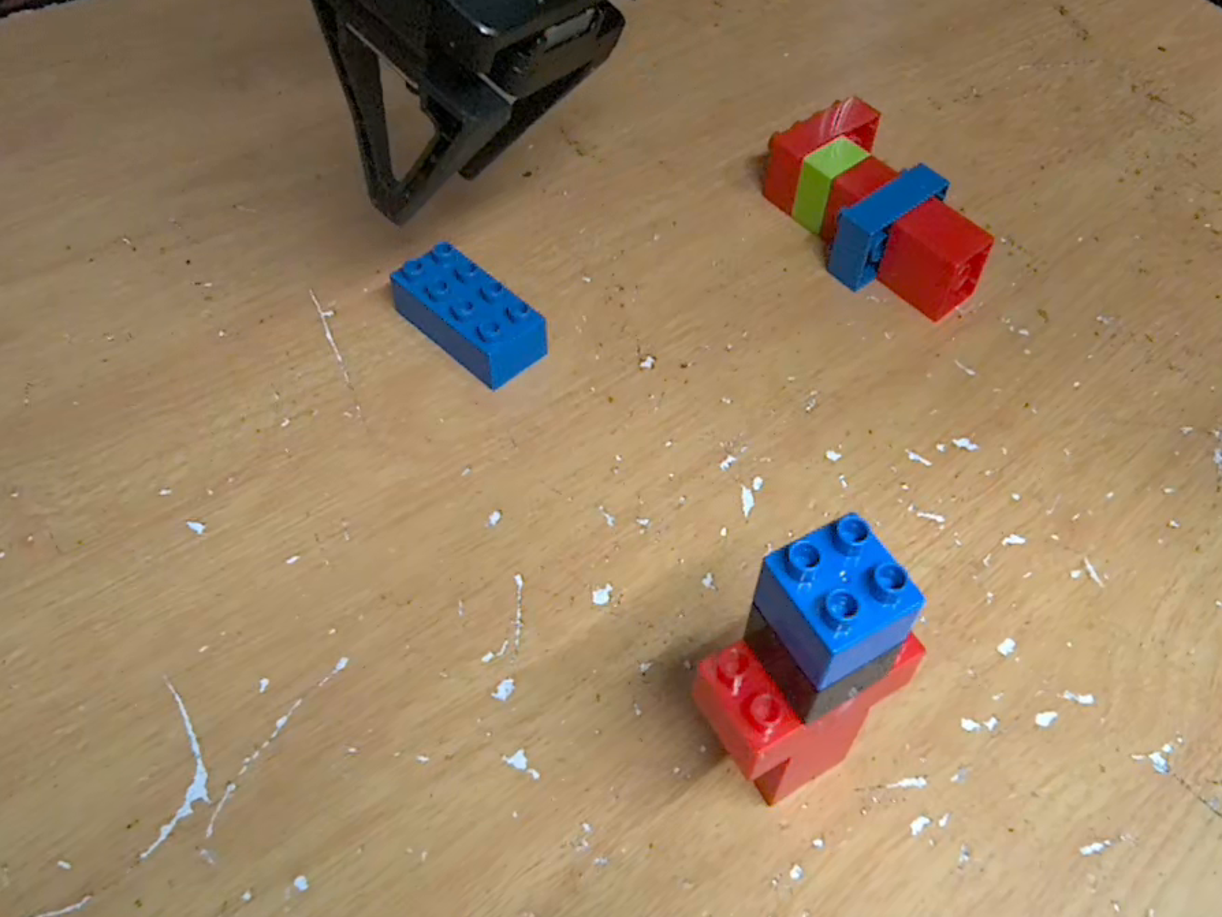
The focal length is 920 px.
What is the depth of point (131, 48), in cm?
48.2
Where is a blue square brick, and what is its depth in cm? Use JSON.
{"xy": [870, 222], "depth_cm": 42.8}
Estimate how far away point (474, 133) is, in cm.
30.2
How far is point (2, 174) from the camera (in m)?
0.42
